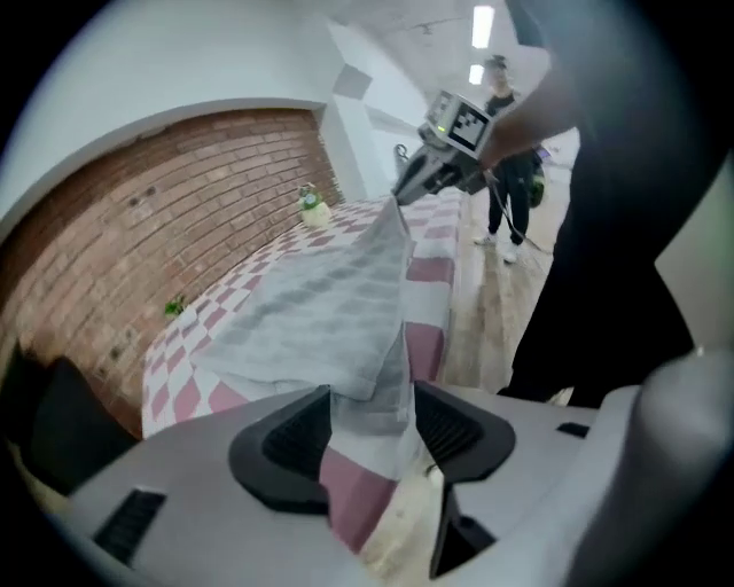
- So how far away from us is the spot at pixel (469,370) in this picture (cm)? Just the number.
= 85.2
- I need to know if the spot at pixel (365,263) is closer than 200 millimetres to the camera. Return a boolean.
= False
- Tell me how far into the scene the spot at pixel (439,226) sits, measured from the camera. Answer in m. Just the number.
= 0.365
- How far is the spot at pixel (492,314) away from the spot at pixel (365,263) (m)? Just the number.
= 1.151
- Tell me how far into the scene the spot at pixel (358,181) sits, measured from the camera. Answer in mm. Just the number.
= 1090
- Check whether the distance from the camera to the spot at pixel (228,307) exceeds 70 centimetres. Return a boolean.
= False
